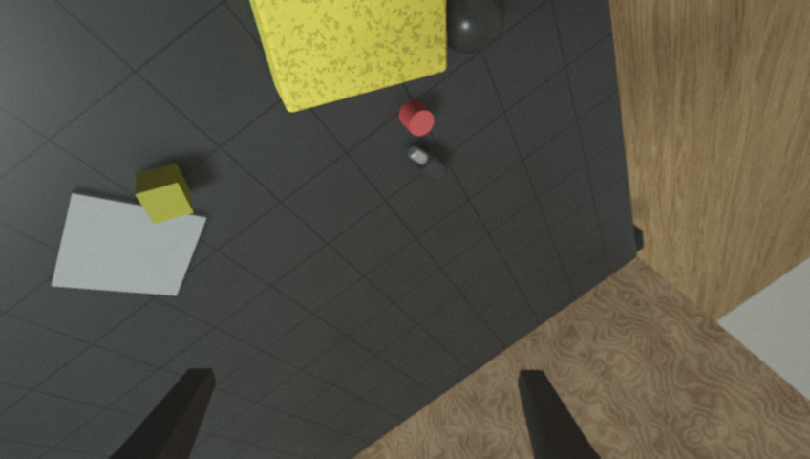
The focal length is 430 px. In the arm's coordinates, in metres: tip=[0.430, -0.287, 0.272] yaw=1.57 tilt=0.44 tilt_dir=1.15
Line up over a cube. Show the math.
Cube: at (163, 193)
Spot straight below the gripper: (266, 127)
Error right in the picture: about -0.064 m
Error up in the picture: about -0.017 m
Picture right, in the arm's axes = (cos(yaw), sin(yaw)) = (cos(1.57), sin(1.57)) = (0.001, 1.000)
Picture up, in the arm's axes = (-sin(yaw), cos(yaw)) = (-1.000, 0.001)
Move = error right * picture right + error up * picture up = -0.064 * (0.001, 1.000) + (-0.017) * (-1.000, 0.001) = (0.017, -0.064) m
Target = tip + move = (0.430, -0.287) + (0.017, -0.064) = (0.447, -0.351) m
Distance to move = sqrt(0.017^2 + (-0.064)^2) = 0.066 m
Lined up already (within 0.02 m)? 0.066 >= 0.02, so no
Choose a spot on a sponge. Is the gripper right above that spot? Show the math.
Sponge: at (349, 45)
Spot straight below the gripper: (266, 127)
Error right in the picture: about 0.044 m
Error up in the picture: about 0.055 m
Picture right, in the arm's axes = (cos(yaw), sin(yaw)) = (cos(1.57), sin(1.57)) = (0.001, 1.000)
Picture up, in the arm's axes = (-sin(yaw), cos(yaw)) = (-1.000, 0.001)
Move = error right * picture right + error up * picture up = 0.044 * (0.001, 1.000) + 0.055 * (-1.000, 0.001) = (-0.055, 0.044) m
Target = tip + move = (0.430, -0.287) + (-0.055, 0.044) = (0.375, -0.243) m
Distance to move = sqrt((-0.055)^2 + 0.044^2) = 0.070 m
Lined up (within 0.02 m)? 0.070 >= 0.02, so no
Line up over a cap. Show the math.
Cap: at (415, 118)
Spot straight below the gripper: (266, 127)
Error right in the picture: about 0.092 m
Error up in the picture: about -0.004 m
Picture right, in the arm's axes = (cos(yaw), sin(yaw)) = (cos(1.57), sin(1.57)) = (0.001, 1.000)
Picture up, in the arm's axes = (-sin(yaw), cos(yaw)) = (-1.000, 0.001)
Move = error right * picture right + error up * picture up = 0.092 * (0.001, 1.000) + (-0.004) * (-1.000, 0.001) = (0.004, 0.092) m
Target = tip + move = (0.430, -0.287) + (0.004, 0.092) = (0.434, -0.195) m
Distance to move = sqrt(0.004^2 + 0.092^2) = 0.092 m
Lined up already (within 0.02 m)? 0.092 >= 0.02, so no
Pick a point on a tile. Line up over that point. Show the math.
Tile: at (123, 247)
Spot straight below the gripper: (266, 127)
Error right in the picture: about -0.101 m
Error up in the picture: about -0.061 m
Picture right, in the arm's axes = (cos(yaw), sin(yaw)) = (cos(1.57), sin(1.57)) = (0.001, 1.000)
Picture up, in the arm's axes = (-sin(yaw), cos(yaw)) = (-1.000, 0.001)
Move = error right * picture right + error up * picture up = -0.101 * (0.001, 1.000) + (-0.061) * (-1.000, 0.001) = (0.061, -0.101) m
Target = tip + move = (0.430, -0.287) + (0.061, -0.101) = (0.491, -0.388) m
Distance to move = sqrt(0.061^2 + (-0.101)^2) = 0.118 m
Lined up already (within 0.02 m)? 0.118 >= 0.02, so no
